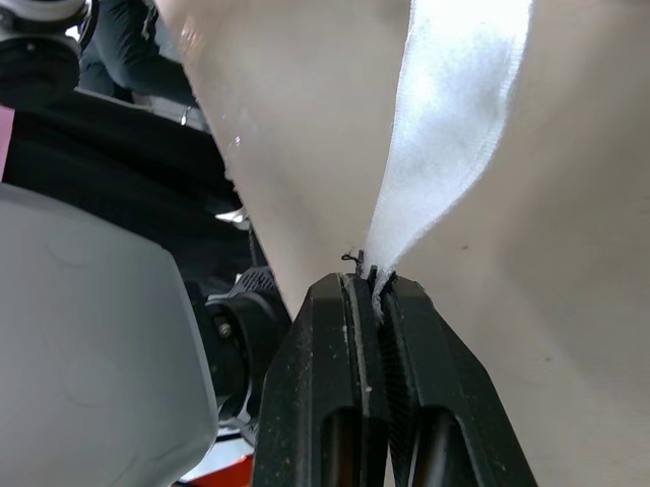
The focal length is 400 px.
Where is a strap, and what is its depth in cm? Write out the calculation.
Position in the image: (457, 121)
Edges: (392, 136), (491, 155)
Size in pixels = √((491 - 392)² + (155 - 136)²) = 101 px
Real size ≈ 1.9 cm
Depth = focal length · real size / size in pixels = 400 · 1.9 / 101 = 7.5 cm
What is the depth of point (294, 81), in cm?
19.0
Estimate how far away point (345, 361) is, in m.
0.06
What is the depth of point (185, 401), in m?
0.19
